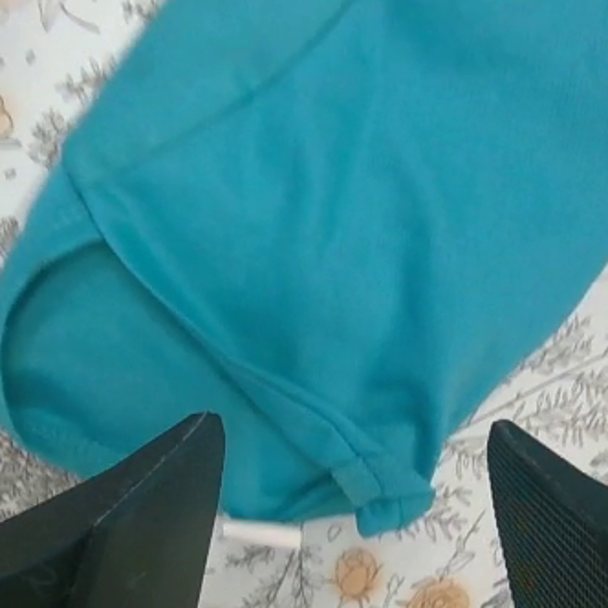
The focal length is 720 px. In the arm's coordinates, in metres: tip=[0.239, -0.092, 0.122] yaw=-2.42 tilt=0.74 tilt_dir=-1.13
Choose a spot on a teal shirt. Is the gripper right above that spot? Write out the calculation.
Teal shirt: at (396, 119)
Going straight down, the gripper lands at: (286, 360)
Offset right in the picture ≈ 0.036 m
Offset up in the picture ≈ 0.075 m
Picture right, in the arm's axes = (cos(yaw), sin(yaw)) = (cos(-2.42), sin(-2.42)) = (-0.751, -0.661)
Picture up, in the arm's axes = (-sin(yaw), cos(yaw)) = (0.661, -0.751)
Move = offset right × picture right + offset up × picture up = 0.036 × (-0.751, -0.661) + 0.075 × (0.661, -0.751) = (0.023, -0.080) m
Goal = tip + move = (0.239, -0.092) + (0.023, -0.080) = (0.262, -0.172) m
Length of the move = √(0.023² + (-0.080)²) = 0.083 m
Lined up (within 0.02 m)? 0.083 ≥ 0.02, so no
